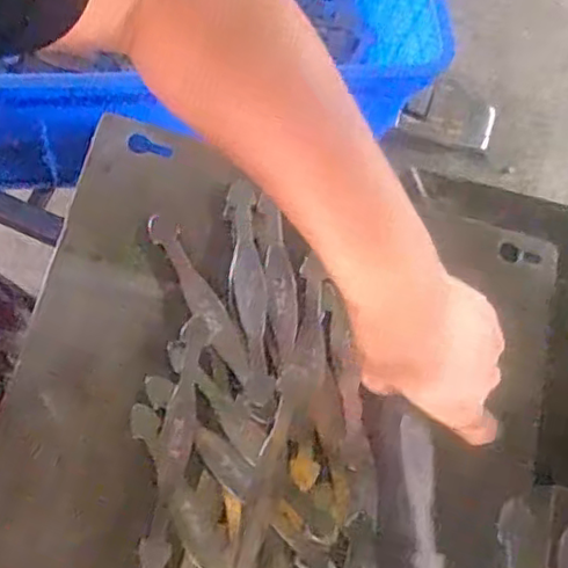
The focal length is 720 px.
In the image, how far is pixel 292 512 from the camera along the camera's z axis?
43.5 centimetres

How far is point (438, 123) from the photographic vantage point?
146.4 centimetres

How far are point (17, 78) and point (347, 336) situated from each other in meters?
0.303

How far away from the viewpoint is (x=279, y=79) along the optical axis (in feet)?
1.111

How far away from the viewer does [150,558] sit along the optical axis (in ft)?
1.348

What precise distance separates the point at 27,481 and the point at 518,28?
4.923 feet

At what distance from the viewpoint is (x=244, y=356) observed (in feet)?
1.478

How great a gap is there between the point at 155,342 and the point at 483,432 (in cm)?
20.0

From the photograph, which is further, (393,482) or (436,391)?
(393,482)

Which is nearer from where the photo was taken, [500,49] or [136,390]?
[136,390]

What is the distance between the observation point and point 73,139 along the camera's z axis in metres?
0.616

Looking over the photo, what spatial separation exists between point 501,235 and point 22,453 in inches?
13.95

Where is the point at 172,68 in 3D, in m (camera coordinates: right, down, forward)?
(-0.055, -0.105, 0.346)

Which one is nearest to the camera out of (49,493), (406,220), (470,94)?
(406,220)

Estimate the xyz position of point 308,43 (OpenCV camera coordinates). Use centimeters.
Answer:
(1.2, -11.7, 35.0)

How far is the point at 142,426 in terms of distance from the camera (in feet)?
1.404

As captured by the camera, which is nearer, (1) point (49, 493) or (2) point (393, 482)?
(1) point (49, 493)

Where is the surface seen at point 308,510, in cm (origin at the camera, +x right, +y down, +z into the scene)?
(1.4, 13.5, 43.7)

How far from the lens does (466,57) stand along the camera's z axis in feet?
5.004

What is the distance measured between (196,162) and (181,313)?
0.105 meters

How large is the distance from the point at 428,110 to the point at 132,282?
1117mm

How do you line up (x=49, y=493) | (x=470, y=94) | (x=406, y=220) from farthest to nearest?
(x=470, y=94) → (x=49, y=493) → (x=406, y=220)

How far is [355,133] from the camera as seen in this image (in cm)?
35.0
